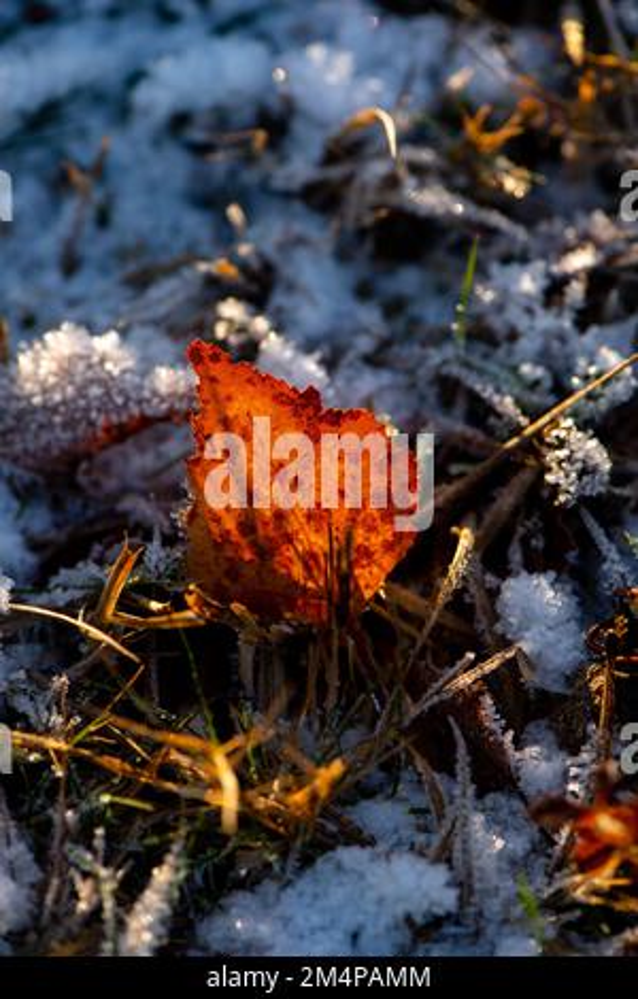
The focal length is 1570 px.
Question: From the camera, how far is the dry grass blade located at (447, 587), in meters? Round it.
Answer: 0.23 meters

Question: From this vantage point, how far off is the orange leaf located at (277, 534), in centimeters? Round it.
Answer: 23 centimeters

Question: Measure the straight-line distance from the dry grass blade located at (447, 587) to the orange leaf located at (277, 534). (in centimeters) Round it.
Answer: 3 centimeters

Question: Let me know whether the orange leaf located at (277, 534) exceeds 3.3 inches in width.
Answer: no

